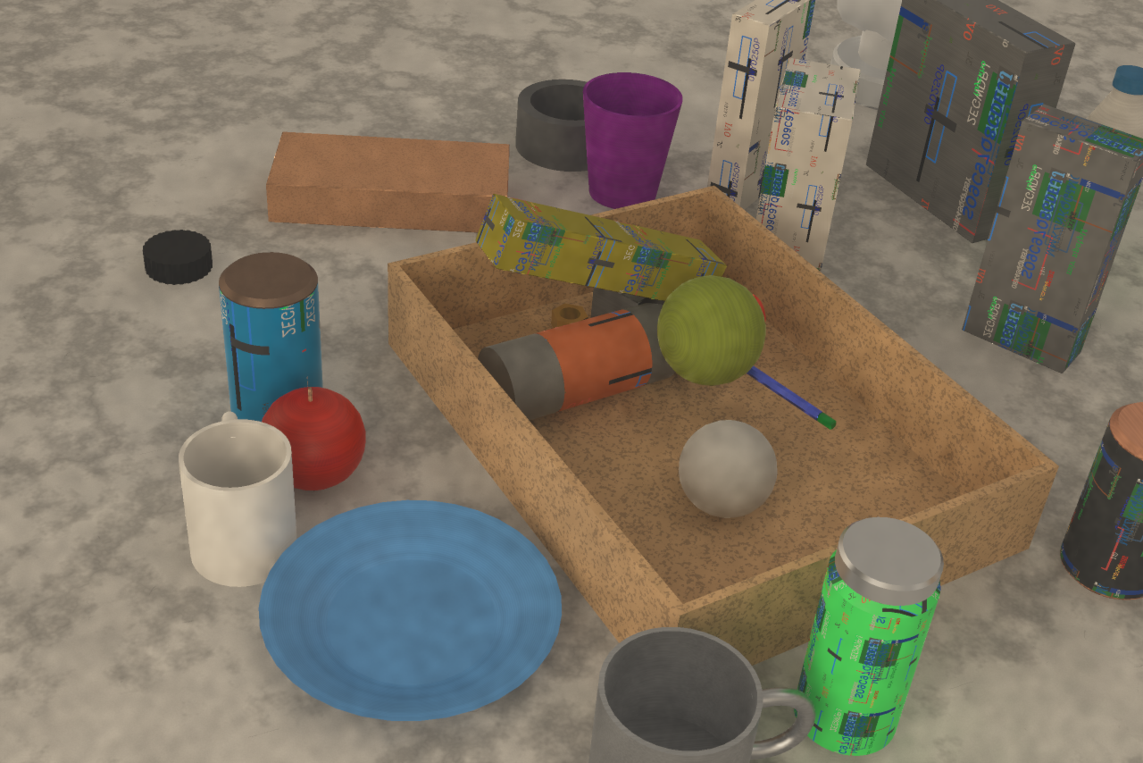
1. The cap located at [178, 256] — depth?
(a) 116 cm
(b) 53 cm
(a)
2. Which has the larger depth value, point [735, 578] or point [824, 228]?
(a) point [824, 228]
(b) point [735, 578]
(a)
3. Please report the distance between the lens and the box located at [755, 91].
(a) 291 cm
(b) 190 cm
(c) 124 cm
(c)
